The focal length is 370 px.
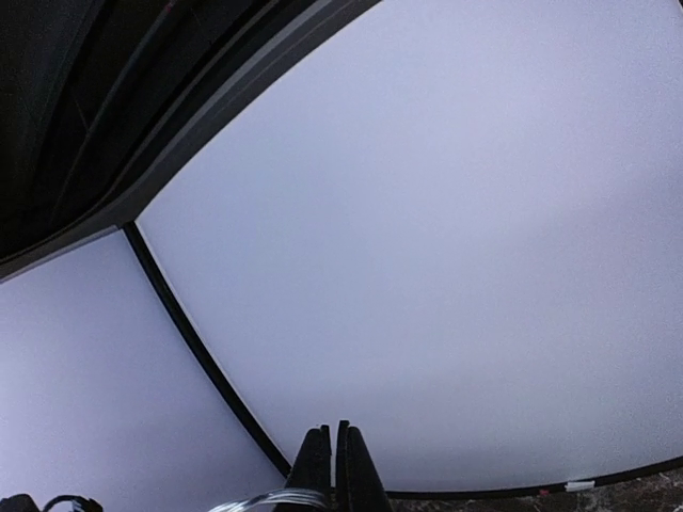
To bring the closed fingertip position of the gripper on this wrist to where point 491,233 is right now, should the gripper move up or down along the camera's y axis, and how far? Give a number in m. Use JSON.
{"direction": "up", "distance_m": 0.086}

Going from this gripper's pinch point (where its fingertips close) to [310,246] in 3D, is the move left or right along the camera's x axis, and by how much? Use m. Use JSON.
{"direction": "left", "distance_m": 0.039}

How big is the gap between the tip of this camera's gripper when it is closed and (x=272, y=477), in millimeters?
1094

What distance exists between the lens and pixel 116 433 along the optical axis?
693mm

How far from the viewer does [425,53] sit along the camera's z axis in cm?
43.5

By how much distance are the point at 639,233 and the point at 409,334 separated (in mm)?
411

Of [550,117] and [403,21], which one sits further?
[403,21]

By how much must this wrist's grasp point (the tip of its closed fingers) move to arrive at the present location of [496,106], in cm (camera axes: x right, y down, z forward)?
(21.6, -25.0, 32.6)

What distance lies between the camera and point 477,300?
1.755 ft

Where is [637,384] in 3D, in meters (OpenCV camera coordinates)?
(0.510, 0.213, 0.435)

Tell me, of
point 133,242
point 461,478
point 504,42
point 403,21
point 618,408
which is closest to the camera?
point 504,42

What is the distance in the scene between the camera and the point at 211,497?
2.633 ft

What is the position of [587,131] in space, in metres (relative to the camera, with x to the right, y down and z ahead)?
(0.328, -0.161, 0.372)

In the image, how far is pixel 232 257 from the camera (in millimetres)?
761

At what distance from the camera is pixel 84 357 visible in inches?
27.61

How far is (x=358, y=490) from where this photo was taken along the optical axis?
63mm

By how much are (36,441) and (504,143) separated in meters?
1.03

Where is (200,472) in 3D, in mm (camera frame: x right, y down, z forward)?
(-349, 571, 812)

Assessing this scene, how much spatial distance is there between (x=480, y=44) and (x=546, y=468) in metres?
0.78

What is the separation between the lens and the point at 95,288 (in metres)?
0.78

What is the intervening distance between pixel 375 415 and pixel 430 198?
1.589 feet

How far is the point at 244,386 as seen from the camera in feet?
3.06

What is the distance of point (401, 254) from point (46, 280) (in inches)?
31.28

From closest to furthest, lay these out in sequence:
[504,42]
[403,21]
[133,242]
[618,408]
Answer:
[504,42]
[403,21]
[618,408]
[133,242]

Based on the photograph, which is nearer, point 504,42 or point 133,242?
point 504,42

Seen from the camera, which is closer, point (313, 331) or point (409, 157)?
point (409, 157)

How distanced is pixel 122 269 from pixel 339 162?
2.164 feet
